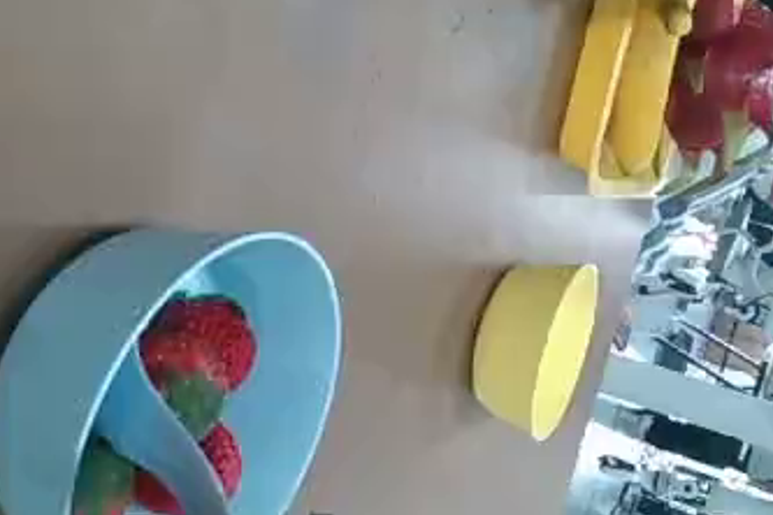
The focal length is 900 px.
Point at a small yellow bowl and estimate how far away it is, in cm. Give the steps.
Location: (535, 332)
Edge pixels: (509, 421), (553, 265)
Size in the image = √((553 − 509)² + (421 − 265)²) = 162 px
Actual size ≈ 10.0 cm
Depth = focal length × actual size / size in the image = 900 × 10.0 / 162 = 55.6 cm
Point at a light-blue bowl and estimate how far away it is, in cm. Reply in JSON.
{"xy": [80, 328], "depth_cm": 21.6}
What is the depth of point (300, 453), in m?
0.301
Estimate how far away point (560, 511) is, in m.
0.959
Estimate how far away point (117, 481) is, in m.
0.241
